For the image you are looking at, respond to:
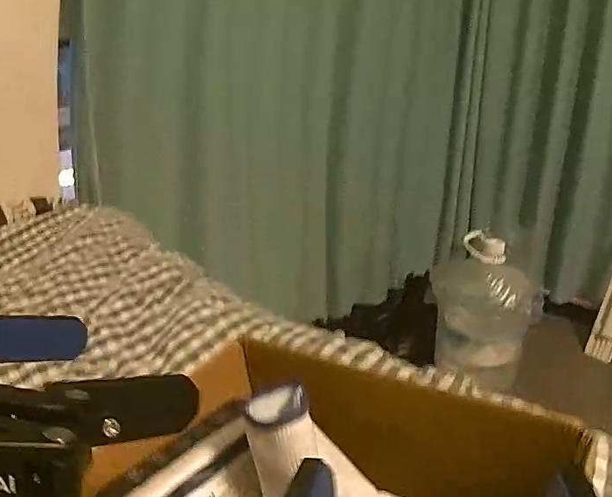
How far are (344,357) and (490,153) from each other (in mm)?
1778

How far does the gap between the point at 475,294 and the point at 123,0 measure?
1.171 m

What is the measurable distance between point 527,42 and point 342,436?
194.1cm

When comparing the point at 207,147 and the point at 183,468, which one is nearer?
the point at 183,468

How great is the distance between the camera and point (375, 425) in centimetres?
28.9

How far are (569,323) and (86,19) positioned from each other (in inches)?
75.24

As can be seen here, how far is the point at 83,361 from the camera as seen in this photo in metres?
0.495

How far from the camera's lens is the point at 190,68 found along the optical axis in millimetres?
1142

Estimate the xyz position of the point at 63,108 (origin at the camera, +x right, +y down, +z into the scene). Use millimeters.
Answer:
(-451, -262, 893)

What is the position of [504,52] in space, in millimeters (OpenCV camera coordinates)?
(716, -783, 1899)

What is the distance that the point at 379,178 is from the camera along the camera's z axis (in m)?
1.798

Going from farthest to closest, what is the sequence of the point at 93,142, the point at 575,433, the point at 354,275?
the point at 354,275
the point at 93,142
the point at 575,433

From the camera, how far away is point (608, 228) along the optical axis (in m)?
1.808

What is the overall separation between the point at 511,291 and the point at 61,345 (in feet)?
4.627

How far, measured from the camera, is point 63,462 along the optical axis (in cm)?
10.5

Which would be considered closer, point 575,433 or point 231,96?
point 575,433

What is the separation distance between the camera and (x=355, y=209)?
174.4cm

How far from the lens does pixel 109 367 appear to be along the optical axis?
484mm

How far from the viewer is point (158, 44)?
1.062m

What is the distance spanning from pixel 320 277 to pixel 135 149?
2.548ft

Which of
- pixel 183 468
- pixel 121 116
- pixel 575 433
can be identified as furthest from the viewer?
pixel 121 116

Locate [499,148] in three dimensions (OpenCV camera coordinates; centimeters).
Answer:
(74.3, -41.0, 201.5)

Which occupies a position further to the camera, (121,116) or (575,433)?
(121,116)
